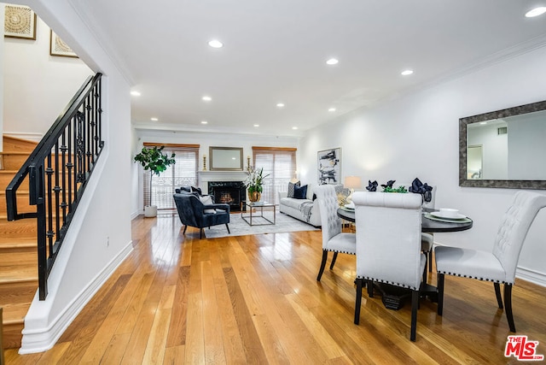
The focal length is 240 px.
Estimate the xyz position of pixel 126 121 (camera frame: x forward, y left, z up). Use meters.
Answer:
(3.54, 2.14, 0.89)

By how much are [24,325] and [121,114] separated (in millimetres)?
2580

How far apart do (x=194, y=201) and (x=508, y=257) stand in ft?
13.2

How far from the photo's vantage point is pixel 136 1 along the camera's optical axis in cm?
208

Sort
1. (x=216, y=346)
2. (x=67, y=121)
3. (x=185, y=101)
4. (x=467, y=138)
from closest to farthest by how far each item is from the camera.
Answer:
(x=216, y=346), (x=67, y=121), (x=467, y=138), (x=185, y=101)

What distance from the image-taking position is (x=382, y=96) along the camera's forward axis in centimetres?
459

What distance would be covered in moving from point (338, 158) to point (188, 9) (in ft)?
15.7

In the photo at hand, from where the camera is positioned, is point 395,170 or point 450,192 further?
point 395,170

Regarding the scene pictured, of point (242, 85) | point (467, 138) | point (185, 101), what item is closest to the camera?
point (467, 138)

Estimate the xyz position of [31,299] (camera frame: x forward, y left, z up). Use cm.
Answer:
(178, 177, -86)

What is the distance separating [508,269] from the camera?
176 cm

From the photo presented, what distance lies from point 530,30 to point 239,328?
13.1ft

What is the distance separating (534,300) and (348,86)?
347 centimetres

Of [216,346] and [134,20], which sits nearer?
[216,346]

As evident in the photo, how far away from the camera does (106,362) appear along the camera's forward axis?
1.49 m

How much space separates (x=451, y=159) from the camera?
3531 millimetres

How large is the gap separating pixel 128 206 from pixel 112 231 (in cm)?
72

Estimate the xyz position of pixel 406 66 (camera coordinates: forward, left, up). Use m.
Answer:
(3.31, -1.83, 1.59)

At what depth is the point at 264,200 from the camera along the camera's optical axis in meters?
8.38

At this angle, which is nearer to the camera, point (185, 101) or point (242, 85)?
point (242, 85)

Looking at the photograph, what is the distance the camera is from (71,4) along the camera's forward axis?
2.04 m

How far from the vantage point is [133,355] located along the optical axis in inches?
61.4

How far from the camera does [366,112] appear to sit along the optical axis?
17.2 feet
